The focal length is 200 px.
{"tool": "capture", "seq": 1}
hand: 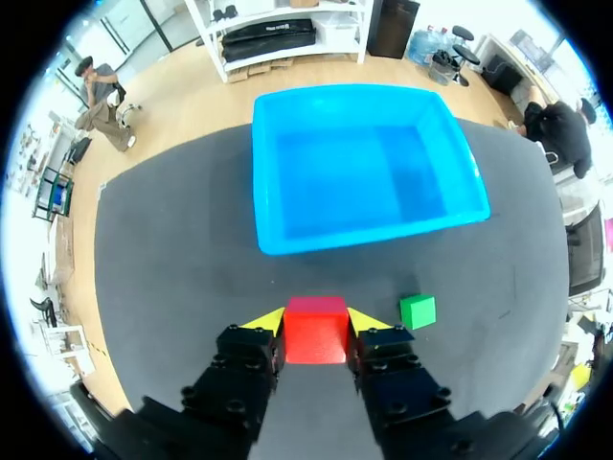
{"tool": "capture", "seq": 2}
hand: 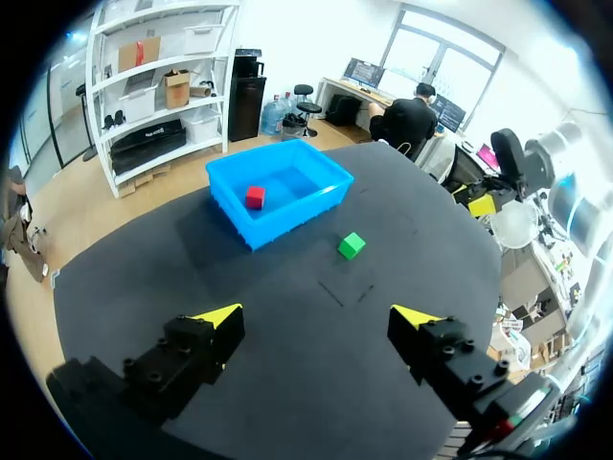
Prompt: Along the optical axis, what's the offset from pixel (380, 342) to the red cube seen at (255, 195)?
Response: around 7.2 cm

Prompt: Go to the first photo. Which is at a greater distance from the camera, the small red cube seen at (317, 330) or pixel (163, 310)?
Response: pixel (163, 310)

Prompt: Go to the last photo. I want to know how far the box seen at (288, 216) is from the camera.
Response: around 30.3 cm

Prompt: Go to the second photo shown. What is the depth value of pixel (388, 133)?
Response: around 165.1 cm

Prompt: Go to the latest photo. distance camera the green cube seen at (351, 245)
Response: around 32.1 cm

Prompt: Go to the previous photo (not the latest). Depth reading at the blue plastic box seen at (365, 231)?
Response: around 14.7 cm

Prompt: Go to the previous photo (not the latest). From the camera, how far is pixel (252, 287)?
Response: around 21.0 cm

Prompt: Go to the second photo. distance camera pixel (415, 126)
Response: around 148.8 cm

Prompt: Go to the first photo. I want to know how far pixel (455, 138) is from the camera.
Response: around 16.9 cm

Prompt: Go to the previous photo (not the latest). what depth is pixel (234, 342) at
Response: around 7.1 cm

